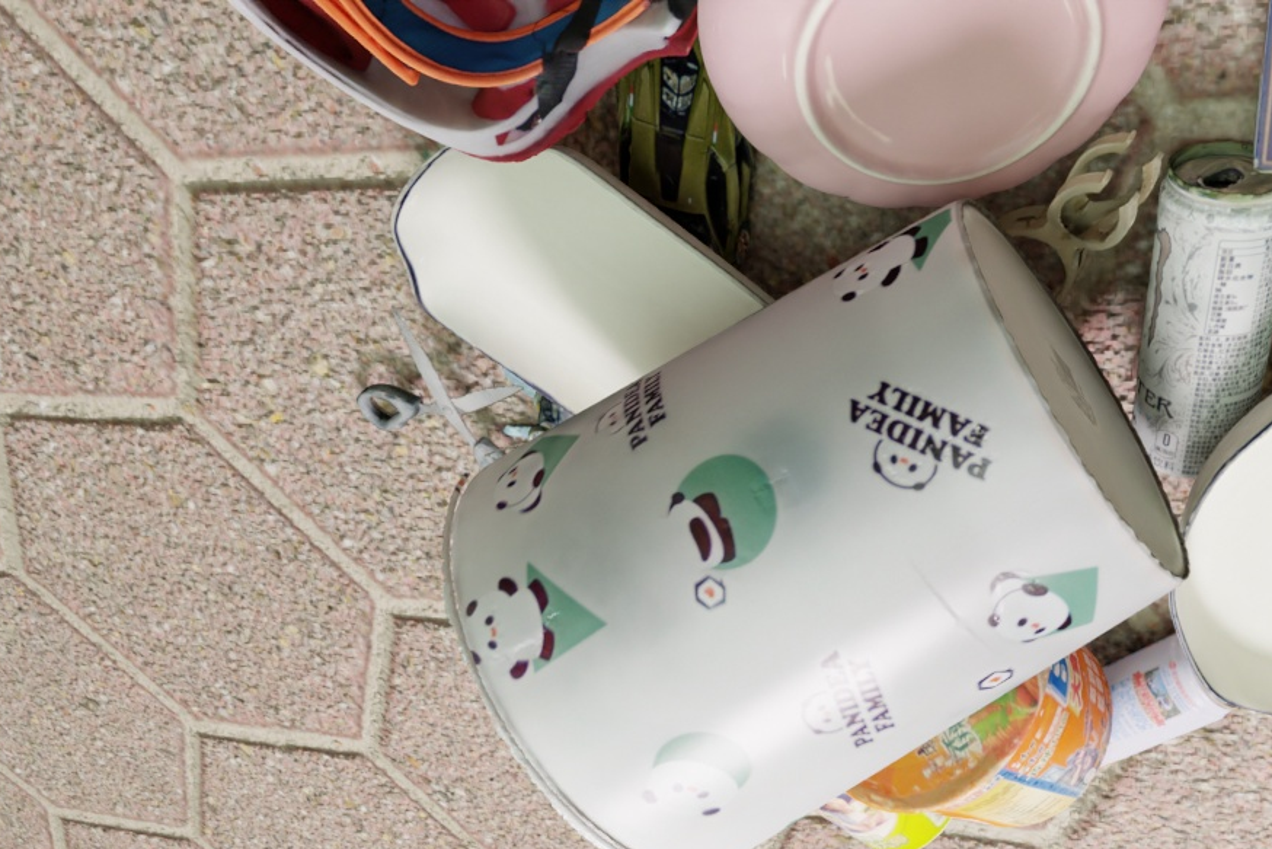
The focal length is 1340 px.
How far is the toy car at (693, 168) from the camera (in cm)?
65.3
